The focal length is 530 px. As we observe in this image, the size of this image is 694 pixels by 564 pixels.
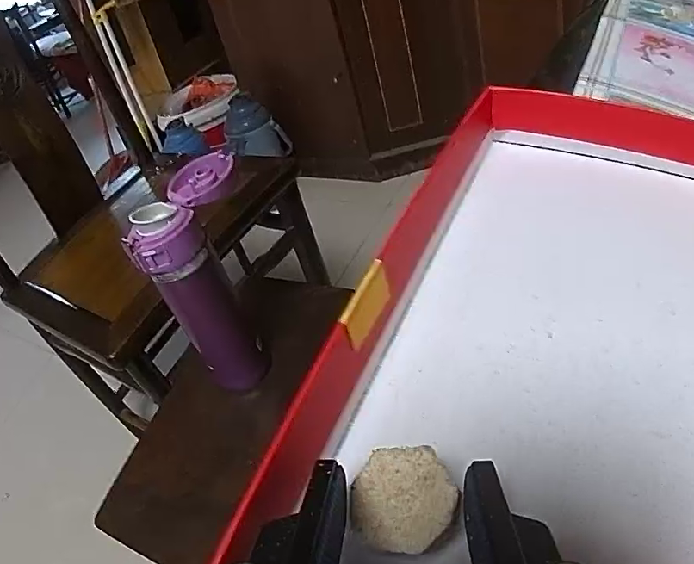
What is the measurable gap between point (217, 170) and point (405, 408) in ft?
1.177

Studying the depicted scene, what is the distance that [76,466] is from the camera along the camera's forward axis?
1111mm

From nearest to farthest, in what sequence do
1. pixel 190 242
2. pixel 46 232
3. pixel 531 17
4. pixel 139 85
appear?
pixel 190 242, pixel 531 17, pixel 139 85, pixel 46 232

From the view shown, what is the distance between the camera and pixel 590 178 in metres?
0.207

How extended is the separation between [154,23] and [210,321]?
166.3 cm

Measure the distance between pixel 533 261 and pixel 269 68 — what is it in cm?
148.5

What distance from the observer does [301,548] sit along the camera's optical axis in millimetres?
82

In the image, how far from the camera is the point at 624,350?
0.477ft

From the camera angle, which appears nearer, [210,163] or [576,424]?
[576,424]

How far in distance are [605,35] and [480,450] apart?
33.9 centimetres

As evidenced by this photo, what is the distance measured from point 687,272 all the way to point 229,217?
680 millimetres

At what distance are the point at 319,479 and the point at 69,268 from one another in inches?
32.36

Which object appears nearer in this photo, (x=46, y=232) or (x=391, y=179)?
(x=391, y=179)

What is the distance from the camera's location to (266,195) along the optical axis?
31.56 inches

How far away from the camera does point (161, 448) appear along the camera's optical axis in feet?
1.637

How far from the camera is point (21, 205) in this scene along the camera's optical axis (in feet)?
7.911

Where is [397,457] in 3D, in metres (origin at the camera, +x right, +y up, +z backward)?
(0.011, -0.041, -0.119)

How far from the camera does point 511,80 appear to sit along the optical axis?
132.8cm

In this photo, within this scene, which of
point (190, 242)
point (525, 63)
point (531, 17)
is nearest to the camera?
point (190, 242)

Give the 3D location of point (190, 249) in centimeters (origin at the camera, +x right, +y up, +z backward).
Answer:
(-13.0, 2.9, -42.9)

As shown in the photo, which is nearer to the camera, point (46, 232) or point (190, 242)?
point (190, 242)

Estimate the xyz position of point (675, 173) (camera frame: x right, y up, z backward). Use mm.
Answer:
(144, 52, -201)

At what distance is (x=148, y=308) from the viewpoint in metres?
0.662
